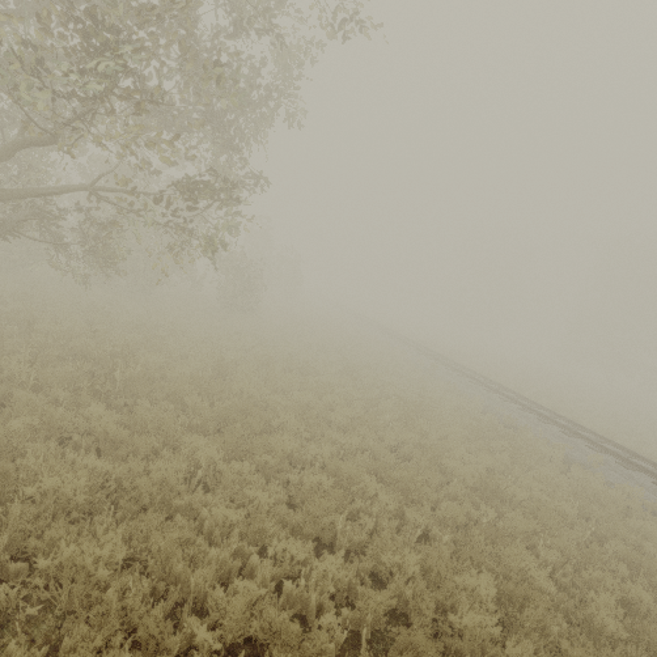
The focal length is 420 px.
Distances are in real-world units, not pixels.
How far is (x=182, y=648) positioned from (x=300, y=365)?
11.8 metres

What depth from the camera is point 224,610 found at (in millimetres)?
4442

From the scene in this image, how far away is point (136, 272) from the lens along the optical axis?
1999cm

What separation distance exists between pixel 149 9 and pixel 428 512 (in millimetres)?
8698

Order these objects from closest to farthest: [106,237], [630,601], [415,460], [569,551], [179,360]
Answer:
[630,601]
[569,551]
[415,460]
[106,237]
[179,360]

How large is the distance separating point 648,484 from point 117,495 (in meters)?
14.3

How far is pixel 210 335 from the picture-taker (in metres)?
15.8

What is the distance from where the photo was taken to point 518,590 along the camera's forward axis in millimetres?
5552

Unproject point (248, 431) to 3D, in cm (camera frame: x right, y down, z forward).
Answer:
(-162, 210, 831)

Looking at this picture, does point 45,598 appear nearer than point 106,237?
Yes

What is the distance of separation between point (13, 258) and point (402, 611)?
1903 centimetres

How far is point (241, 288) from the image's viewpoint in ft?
75.0

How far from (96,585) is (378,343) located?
24376 millimetres

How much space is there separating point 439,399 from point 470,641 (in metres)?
11.3

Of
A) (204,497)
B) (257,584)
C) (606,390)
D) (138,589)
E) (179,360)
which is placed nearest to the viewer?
(138,589)

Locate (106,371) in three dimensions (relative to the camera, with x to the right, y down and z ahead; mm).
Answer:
(-4948, 986, 9303)

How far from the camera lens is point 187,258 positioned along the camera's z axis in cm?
2387

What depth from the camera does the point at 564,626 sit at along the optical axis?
18.2 ft

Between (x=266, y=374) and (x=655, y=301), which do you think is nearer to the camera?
(x=266, y=374)

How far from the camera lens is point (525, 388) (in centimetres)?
2705

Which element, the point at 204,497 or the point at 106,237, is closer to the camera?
the point at 204,497
